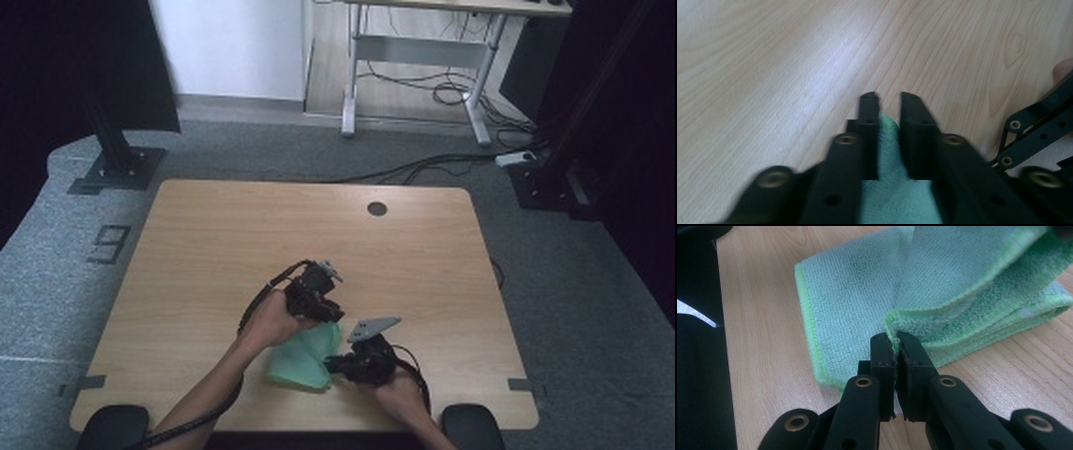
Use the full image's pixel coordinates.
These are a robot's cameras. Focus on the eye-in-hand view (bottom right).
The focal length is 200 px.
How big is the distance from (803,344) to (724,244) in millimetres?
229

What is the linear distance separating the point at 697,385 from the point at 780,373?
7.2 cm

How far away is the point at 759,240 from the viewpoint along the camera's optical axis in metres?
0.245

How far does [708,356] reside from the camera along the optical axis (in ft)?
0.555

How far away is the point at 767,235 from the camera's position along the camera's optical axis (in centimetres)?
24.5

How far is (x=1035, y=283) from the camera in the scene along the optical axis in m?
0.078

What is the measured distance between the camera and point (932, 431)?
0.228 feet

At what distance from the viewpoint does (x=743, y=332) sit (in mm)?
170

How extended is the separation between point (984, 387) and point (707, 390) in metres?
0.187

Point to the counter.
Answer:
(761, 319)

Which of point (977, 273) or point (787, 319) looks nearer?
point (977, 273)

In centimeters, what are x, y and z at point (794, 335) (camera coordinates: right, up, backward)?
(-6.1, 0.2, -15.3)

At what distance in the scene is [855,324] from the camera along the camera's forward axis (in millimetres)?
115

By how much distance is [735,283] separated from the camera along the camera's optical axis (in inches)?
8.34

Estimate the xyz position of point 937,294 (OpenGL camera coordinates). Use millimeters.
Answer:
(28, 19, -89)

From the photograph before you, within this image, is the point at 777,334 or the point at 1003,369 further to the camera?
the point at 777,334

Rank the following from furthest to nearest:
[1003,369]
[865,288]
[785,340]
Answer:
[785,340] → [865,288] → [1003,369]

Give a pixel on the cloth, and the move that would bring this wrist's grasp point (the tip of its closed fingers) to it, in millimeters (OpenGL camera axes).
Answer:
(855, 291), offset (-22, 36, -19)

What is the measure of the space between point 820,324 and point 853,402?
0.220 ft
